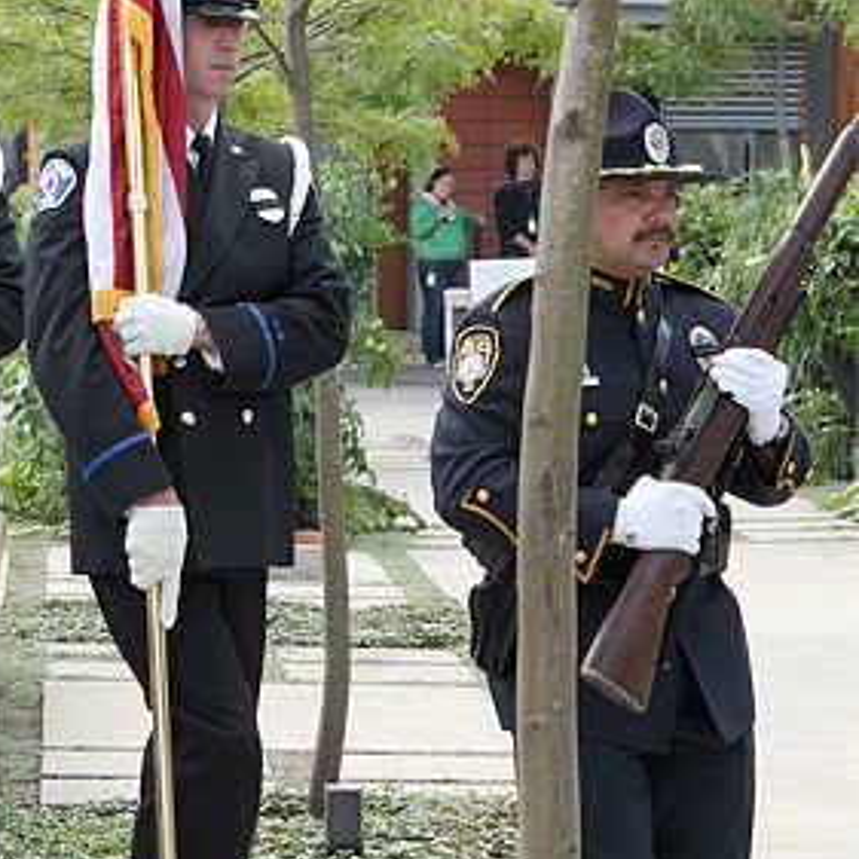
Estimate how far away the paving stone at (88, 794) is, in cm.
1474.9
